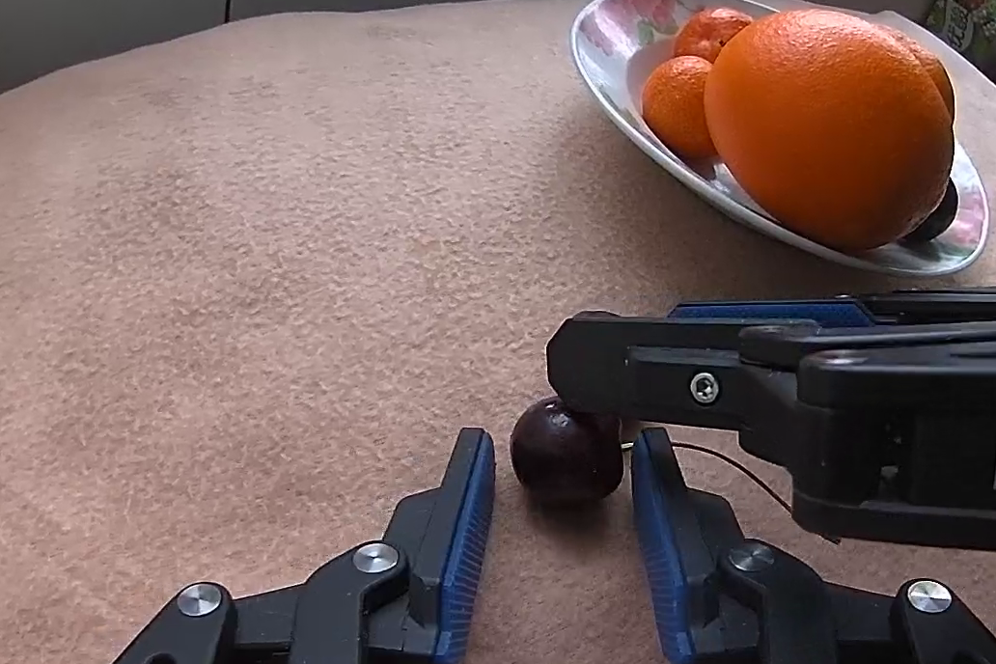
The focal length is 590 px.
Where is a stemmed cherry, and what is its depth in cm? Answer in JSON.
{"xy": [565, 450], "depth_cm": 11.5}
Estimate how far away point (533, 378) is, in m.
0.14
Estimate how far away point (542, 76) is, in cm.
23.3
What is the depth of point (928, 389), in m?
0.05
